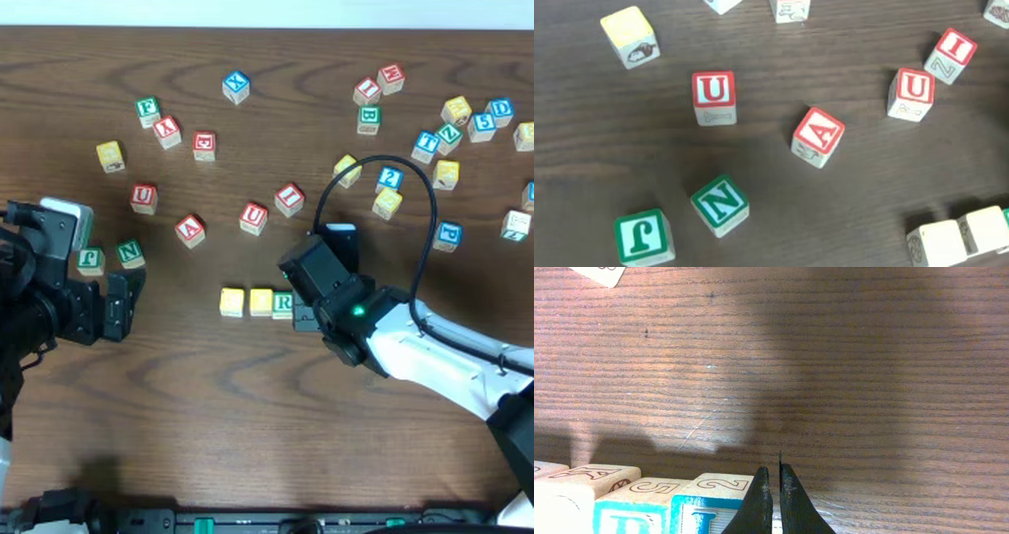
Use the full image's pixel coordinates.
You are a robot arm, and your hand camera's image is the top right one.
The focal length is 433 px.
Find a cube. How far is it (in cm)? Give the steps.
Location: (818, 136)
Edges: (801, 159), (830, 116)
Span in the image = √((830 − 801)² + (159 − 116)²) = 52 px
Actual span ≈ 4.0 cm
Distance from the camera = focal length × actual span ÷ span in the image = 433 × 4.0 ÷ 52 = 33.3 cm
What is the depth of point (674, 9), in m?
0.37
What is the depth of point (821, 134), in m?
0.32
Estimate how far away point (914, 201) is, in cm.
34.4
